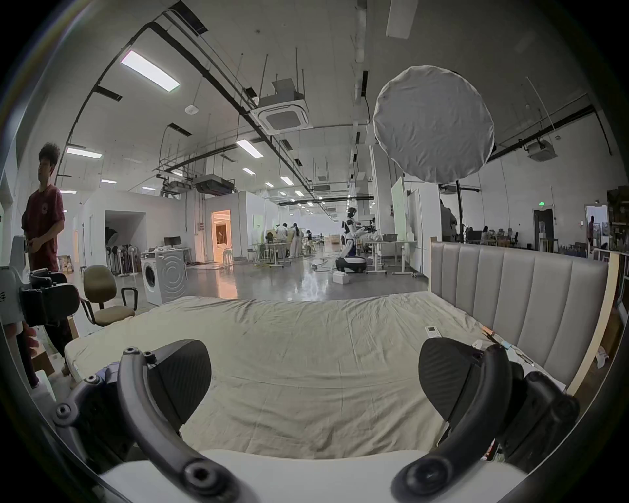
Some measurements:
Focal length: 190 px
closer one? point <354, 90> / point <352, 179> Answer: point <354, 90>
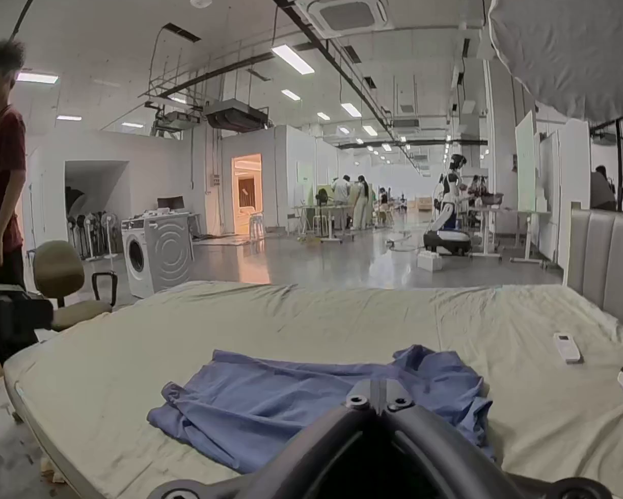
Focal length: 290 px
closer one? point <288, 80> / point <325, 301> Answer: point <325, 301>
